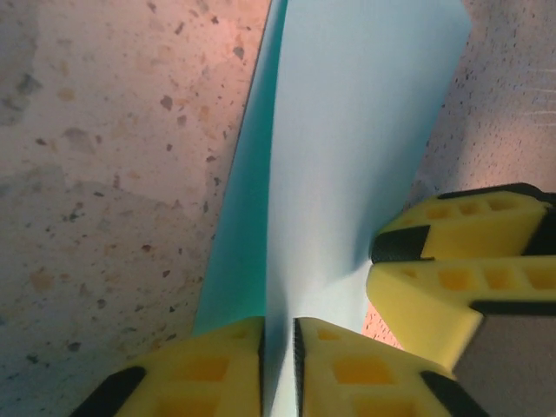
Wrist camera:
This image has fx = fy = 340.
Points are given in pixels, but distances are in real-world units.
- I'm wondering how far the spot at (285, 58) is from the spot at (170, 103). Roughly is fine.
- 3cm
- How far away does the spot at (284, 194) sit from the point where this was shot? Roughly is fine.
- 9cm
- Give the 3D distance separating the spot at (109, 355) and the spot at (362, 126). Roughly is fine.
- 10cm
- How much distance lies between the spot at (284, 194) and the spot at (554, 99), point to point? Roughly is fine.
- 34cm
- What's the distance to the spot at (109, 355) from the camera position? Roughly is fine.
- 7cm
- Let me know the depth of the spot at (285, 58). Roughly is fine.
- 8cm
- For this photo, is the spot at (107, 373) or the spot at (362, 126) closer to the camera?
- the spot at (107, 373)
